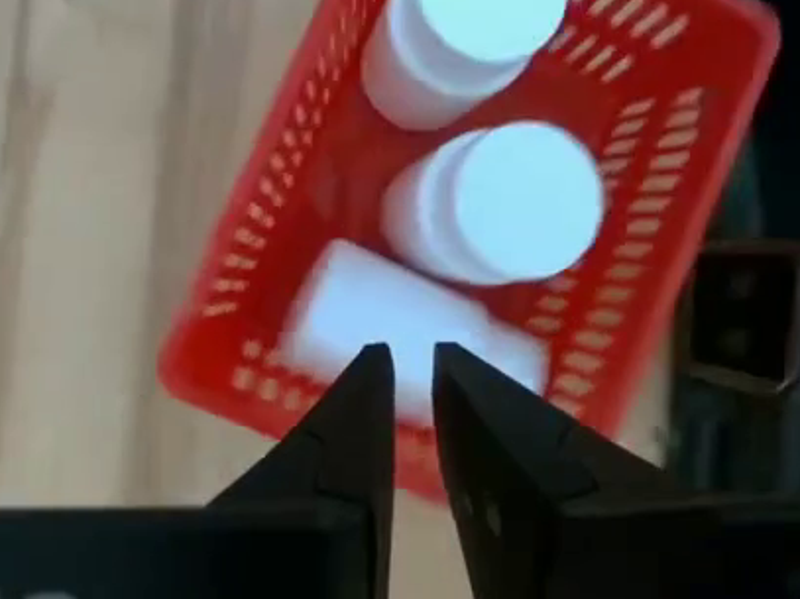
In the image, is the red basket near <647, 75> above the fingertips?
yes
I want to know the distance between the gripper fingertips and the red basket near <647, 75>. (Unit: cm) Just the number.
14
